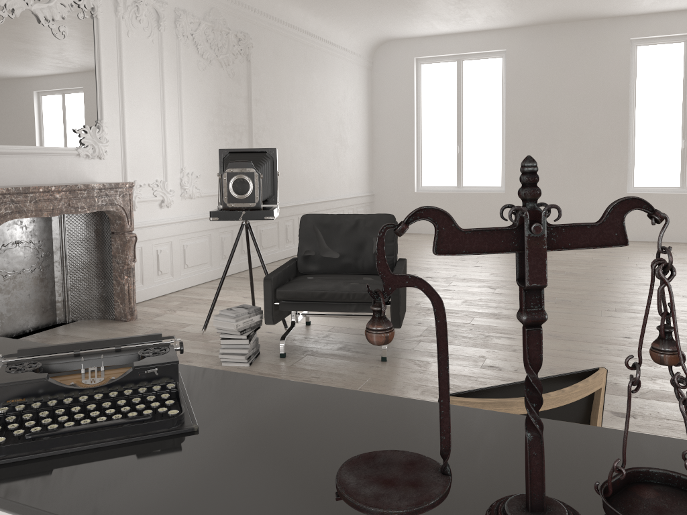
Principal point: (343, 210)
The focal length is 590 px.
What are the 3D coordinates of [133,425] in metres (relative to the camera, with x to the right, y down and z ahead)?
(-0.37, 0.38, 1.04)

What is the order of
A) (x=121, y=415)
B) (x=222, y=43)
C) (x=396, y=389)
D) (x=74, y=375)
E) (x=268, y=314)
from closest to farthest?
(x=121, y=415) → (x=74, y=375) → (x=396, y=389) → (x=268, y=314) → (x=222, y=43)

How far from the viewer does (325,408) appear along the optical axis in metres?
1.17

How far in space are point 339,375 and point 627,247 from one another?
719 centimetres

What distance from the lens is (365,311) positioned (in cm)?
407

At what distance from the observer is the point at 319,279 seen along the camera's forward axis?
14.3 ft

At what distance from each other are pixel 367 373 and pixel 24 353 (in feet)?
9.52

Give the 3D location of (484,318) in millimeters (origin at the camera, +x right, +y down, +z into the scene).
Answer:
(1236, 957, 5216)

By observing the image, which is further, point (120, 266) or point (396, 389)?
point (120, 266)

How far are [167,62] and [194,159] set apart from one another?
1.12m

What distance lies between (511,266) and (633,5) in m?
4.83

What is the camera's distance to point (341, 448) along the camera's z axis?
3.28 feet

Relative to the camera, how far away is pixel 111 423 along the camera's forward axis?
40.7 inches

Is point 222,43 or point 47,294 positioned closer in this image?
point 47,294

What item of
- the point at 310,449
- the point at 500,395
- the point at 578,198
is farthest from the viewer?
the point at 578,198

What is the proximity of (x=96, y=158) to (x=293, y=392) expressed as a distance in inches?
191

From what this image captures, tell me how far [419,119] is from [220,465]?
11142mm

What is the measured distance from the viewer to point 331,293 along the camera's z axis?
161 inches

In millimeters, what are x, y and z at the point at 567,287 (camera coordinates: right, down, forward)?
(2449, 846, 6490)

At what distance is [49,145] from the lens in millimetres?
5030

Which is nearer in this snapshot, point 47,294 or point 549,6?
point 47,294

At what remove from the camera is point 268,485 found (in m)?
0.89

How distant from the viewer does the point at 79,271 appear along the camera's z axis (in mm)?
5311
